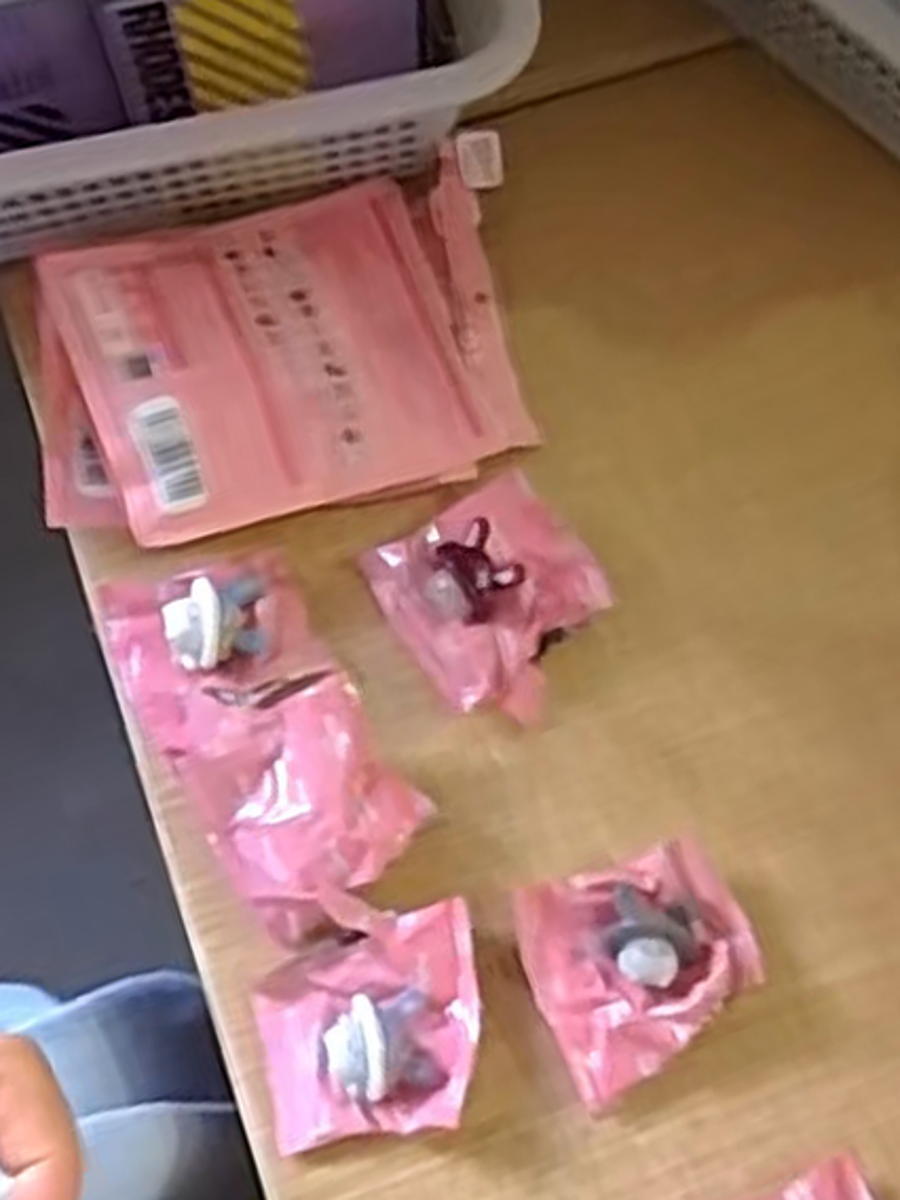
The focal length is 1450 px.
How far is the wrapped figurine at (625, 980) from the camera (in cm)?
51.1
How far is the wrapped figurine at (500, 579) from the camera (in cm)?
55.4
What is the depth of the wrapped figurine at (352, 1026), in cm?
50.4
